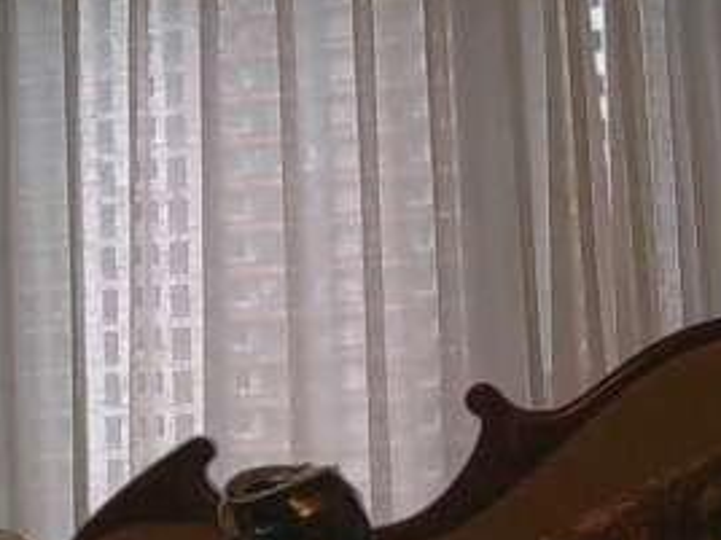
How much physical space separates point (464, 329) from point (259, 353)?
50.9 cm

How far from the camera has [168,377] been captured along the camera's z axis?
2.651 meters

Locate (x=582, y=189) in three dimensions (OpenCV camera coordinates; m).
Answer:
(0.531, -0.190, 2.498)

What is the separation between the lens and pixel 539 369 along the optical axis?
2.462 metres

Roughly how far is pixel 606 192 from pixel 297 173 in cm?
75.7

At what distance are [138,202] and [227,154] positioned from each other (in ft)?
0.851

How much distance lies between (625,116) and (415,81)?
515 mm

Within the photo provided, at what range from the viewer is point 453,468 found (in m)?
2.455

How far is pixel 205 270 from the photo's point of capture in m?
2.666

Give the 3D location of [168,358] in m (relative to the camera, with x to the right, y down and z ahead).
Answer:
(-0.475, 0.225, 2.657)

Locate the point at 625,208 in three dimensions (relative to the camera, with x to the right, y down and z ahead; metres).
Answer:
(0.630, -0.145, 2.476)

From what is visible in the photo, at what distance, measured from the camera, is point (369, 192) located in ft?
8.539

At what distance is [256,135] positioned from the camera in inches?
105.61

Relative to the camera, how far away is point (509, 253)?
2515mm

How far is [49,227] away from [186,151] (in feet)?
1.350

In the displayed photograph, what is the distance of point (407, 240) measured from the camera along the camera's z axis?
101.09 inches

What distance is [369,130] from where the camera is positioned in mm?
2623
